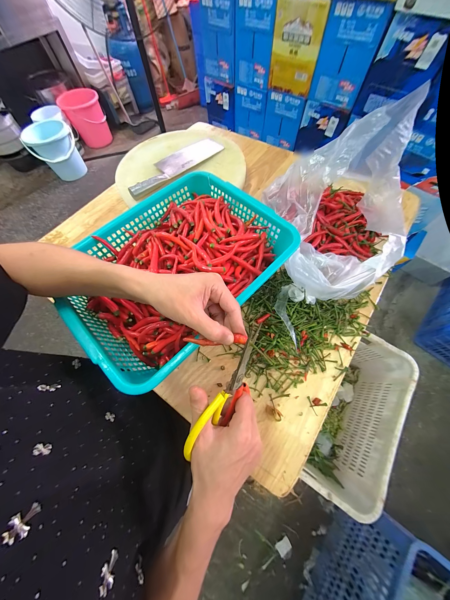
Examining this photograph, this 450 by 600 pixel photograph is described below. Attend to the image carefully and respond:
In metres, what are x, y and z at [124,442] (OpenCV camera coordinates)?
(-0.135, 0.190, 0.263)

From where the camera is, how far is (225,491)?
230mm

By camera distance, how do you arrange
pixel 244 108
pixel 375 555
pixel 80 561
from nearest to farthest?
pixel 80 561 < pixel 375 555 < pixel 244 108

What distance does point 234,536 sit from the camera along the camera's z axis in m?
0.821

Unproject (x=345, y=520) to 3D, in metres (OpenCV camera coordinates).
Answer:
(0.480, 0.876, 0.783)

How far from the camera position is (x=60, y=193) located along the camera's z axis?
173.9cm

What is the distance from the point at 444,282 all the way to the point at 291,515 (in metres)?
1.505

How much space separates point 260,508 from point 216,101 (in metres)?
2.220

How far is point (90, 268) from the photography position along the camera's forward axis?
25.2 cm

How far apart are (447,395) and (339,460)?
0.697 m

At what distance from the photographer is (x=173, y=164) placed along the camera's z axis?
56.6 cm

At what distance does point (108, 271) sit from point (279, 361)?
0.318m

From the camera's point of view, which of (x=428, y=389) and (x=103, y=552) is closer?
(x=103, y=552)

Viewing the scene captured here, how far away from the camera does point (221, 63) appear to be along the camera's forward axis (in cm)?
111.8

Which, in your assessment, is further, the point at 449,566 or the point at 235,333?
the point at 449,566

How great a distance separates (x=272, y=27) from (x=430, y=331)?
65.26 inches

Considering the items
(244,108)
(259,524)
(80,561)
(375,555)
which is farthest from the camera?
(244,108)

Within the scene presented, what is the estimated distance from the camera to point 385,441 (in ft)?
2.327

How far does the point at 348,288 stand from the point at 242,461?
11.51 inches

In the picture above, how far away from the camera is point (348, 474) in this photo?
779 millimetres

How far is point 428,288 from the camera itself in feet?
4.156

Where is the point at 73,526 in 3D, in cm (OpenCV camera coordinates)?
(-13.4, 20.1, 17.5)

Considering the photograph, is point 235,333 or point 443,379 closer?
point 235,333
